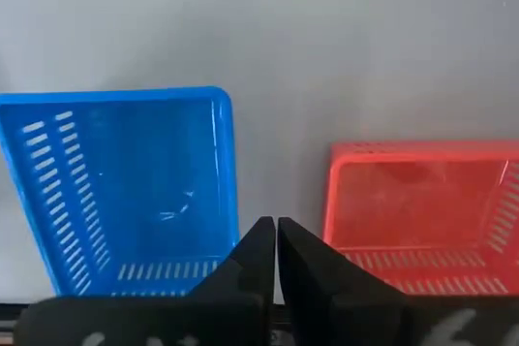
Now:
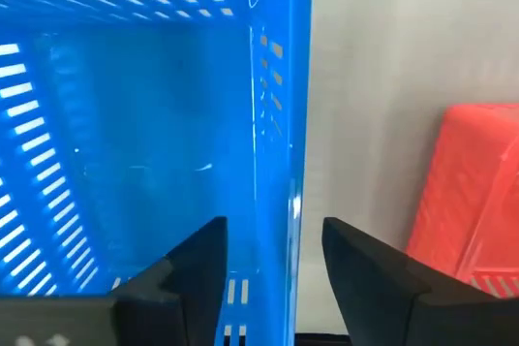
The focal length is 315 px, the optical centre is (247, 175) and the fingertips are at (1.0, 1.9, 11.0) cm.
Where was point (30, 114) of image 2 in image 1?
[79, 162]
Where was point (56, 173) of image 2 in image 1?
[90, 199]
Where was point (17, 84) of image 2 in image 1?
[73, 145]
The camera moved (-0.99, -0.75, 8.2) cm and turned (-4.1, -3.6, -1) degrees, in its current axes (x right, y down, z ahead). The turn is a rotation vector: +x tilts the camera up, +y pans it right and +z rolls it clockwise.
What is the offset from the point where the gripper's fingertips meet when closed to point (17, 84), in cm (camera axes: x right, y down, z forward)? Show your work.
Same point in image 1: (73, 145)
Lens distortion: small
Corrected for the turn = (73, 145) rotated by (4.1, 3.6, 1) degrees = (97, 121)
Parallax in x = 97 - 17 = 80 px
Pixels from centre = 97 - 247 = -150 px
Depth = (focal length * move right - pixels from centre * move ahead) / parallax = (315 * (-0.99) - (-150) * 8.2) / 80 = (-311.85 - (-1230)) / 80 = 918.15 / 80 = 11.5 cm
Right of the camera = (x - centre x) * depth / focal length = (17 - 247) * 11.5 / 315 = -8.4 cm
Down from the camera = (y - centre y) * depth / focal length = (84 - 175) * 11.5 / 315 = -3.3 cm
Offset = (right, down, depth) - fingertips = (-8.4, -3.3, 11.5) - (1.0, 1.9, 11.0) = (-9.4, -5.2, 0.5) cm
Between the fingers? no
